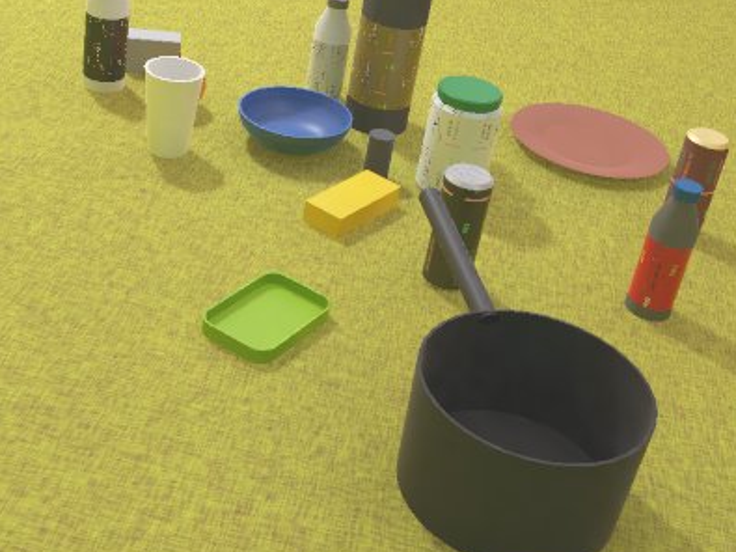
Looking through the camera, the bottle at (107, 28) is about 1.5 m away.
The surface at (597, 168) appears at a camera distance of 1.6 m.
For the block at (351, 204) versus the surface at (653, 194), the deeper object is the surface at (653, 194).
